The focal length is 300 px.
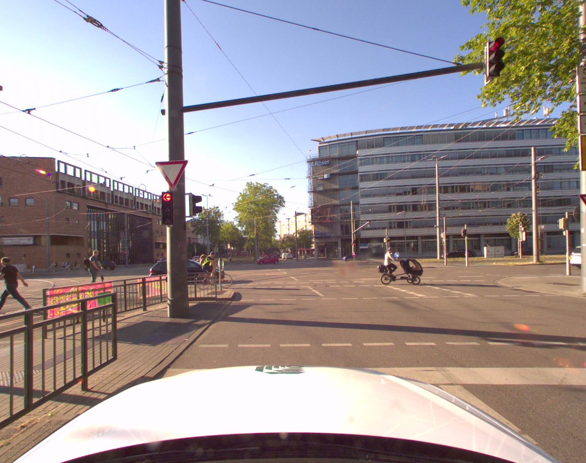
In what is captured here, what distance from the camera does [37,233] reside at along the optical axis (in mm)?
50167

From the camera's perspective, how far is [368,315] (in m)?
7.22

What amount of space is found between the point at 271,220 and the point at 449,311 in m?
68.9

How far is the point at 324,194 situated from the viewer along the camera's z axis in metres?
65.1

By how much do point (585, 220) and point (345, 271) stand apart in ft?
208

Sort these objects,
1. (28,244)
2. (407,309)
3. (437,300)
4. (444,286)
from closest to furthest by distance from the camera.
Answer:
(407,309) → (437,300) → (444,286) → (28,244)

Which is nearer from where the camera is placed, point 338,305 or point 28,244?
point 338,305

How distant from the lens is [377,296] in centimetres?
1064

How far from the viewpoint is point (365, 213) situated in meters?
61.4

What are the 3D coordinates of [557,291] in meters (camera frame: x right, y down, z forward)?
(9.71, 2.20, 11.44)

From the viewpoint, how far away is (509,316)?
23.7 ft

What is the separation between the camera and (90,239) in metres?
59.4

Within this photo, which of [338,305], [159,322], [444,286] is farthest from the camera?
[444,286]

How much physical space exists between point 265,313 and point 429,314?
4092 mm

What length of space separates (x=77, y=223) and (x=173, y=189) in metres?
63.1

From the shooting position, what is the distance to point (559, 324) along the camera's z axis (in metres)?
6.40

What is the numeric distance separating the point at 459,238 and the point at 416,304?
5948 centimetres

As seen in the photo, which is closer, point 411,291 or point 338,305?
point 338,305

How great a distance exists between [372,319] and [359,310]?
3.69ft

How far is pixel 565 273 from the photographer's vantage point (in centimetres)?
1805

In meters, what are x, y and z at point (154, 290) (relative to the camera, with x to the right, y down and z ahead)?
(-4.28, 1.77, 8.76)

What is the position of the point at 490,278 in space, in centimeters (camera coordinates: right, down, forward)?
(1056, 255, 1655)

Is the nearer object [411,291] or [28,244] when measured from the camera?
[411,291]
